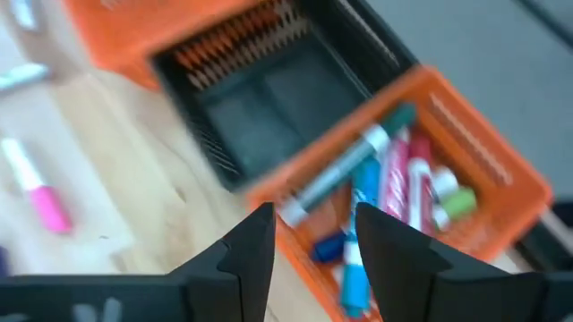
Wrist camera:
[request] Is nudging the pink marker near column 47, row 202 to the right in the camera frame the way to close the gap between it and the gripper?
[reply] Yes
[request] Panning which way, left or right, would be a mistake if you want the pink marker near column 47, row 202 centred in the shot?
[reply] Right
